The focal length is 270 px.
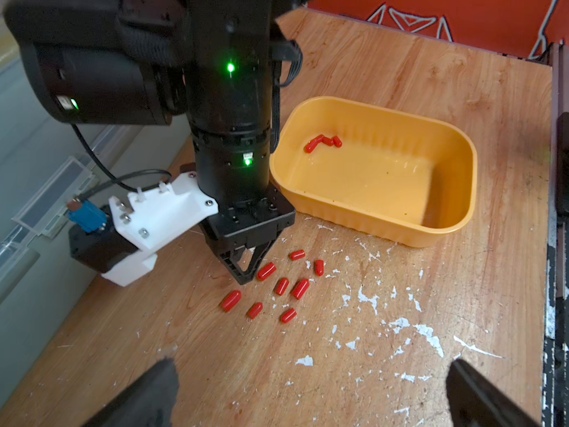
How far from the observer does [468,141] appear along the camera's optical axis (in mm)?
331

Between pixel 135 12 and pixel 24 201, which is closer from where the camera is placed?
pixel 135 12

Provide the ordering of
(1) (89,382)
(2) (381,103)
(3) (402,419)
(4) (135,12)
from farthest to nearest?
(2) (381,103), (1) (89,382), (3) (402,419), (4) (135,12)

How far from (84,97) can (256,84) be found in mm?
92

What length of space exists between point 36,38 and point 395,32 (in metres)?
0.629

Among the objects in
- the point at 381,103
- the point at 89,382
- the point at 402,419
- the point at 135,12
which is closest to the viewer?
the point at 135,12

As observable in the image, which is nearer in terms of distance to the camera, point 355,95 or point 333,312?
point 333,312

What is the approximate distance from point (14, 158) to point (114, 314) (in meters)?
0.176

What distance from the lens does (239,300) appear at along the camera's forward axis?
1.075ft

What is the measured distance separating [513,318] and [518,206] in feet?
0.498

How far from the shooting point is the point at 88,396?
0.296 metres

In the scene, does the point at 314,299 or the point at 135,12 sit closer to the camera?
the point at 135,12

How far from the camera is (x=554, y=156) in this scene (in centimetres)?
38.7

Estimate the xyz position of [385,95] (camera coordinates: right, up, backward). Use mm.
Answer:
(184, 199, -481)

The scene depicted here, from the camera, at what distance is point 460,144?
34.6cm

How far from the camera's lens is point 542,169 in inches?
14.82

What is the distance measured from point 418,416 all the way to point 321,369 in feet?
0.333

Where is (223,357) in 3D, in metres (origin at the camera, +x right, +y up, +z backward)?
(-0.064, -0.145, -0.300)

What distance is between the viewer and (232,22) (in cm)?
13.9

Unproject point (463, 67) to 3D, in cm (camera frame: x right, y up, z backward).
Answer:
(34.7, 26.4, -50.3)

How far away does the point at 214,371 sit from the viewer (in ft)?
0.966

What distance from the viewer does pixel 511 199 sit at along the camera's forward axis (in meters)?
0.357

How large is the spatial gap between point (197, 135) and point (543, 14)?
71.7cm
